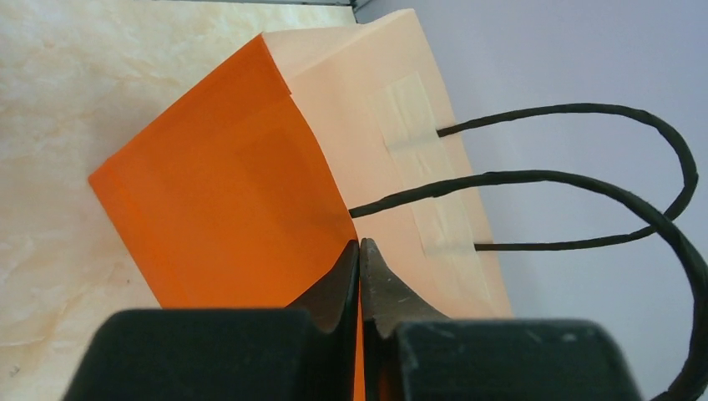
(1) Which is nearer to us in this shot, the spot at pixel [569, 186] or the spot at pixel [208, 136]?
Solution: It's the spot at pixel [208, 136].
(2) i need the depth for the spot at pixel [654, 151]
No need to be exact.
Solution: About 50 centimeters from the camera.
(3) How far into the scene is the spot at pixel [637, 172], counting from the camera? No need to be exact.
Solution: 52 centimeters or so.
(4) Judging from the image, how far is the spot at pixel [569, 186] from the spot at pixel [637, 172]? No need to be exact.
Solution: My estimate is 9 centimeters.
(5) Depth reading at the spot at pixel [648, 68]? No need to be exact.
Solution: 47 centimeters or so.
